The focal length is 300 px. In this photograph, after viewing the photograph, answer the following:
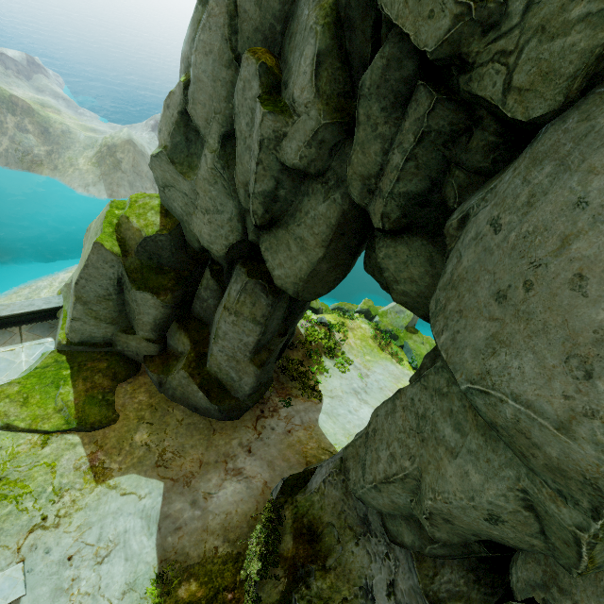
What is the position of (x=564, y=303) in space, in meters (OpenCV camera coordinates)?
(1.85, 0.01, 2.12)

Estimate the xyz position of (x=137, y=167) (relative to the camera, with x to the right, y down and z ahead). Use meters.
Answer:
(-21.42, -17.49, 39.28)

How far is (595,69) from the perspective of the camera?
7.79 ft

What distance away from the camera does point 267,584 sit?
7.03 meters

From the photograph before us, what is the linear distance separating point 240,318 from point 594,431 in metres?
9.77

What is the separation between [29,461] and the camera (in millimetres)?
10102

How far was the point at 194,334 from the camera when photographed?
12.8m

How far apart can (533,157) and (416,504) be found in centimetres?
464

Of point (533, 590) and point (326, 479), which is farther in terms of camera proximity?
point (326, 479)

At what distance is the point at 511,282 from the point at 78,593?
43.3ft

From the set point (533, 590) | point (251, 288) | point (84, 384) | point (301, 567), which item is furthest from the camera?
point (84, 384)

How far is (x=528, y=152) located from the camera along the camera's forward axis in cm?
287

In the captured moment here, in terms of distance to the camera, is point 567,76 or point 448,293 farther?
point 448,293

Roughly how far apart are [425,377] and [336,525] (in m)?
5.17

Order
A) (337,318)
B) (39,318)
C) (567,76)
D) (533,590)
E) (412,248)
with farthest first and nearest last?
1. (337,318)
2. (39,318)
3. (412,248)
4. (533,590)
5. (567,76)

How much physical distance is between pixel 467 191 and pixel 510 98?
3.85 feet

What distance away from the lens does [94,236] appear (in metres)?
11.0

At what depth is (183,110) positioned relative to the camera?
27.0ft

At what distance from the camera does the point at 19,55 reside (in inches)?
1790

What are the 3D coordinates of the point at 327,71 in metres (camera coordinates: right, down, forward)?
(0.45, -3.97, 5.20)

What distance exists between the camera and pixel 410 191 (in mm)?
4453

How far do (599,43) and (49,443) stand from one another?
15.5m

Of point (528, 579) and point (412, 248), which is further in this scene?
point (412, 248)
